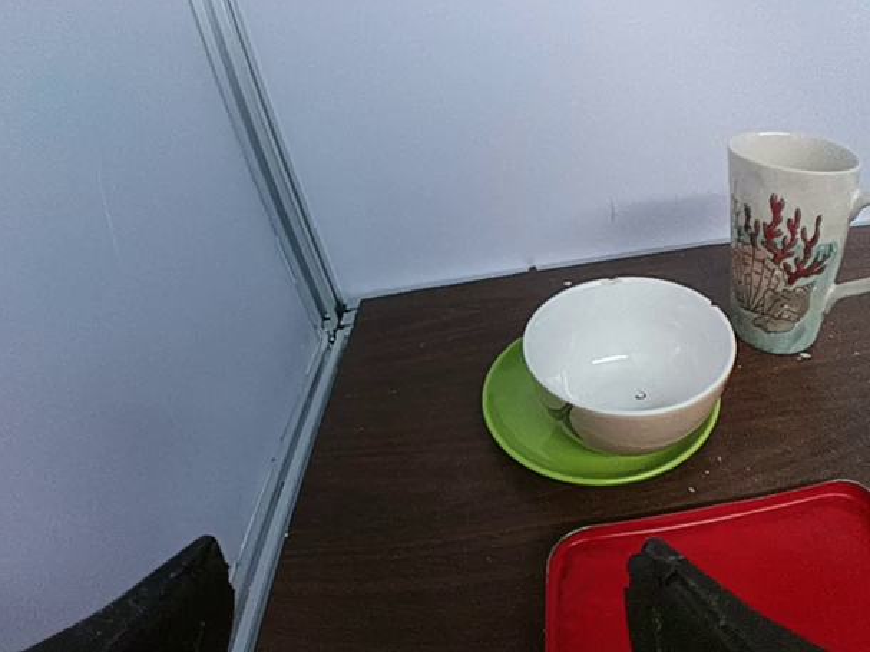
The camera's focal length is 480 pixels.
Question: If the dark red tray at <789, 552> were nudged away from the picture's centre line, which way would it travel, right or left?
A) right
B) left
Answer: A)

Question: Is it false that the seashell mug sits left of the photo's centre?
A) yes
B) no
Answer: A)

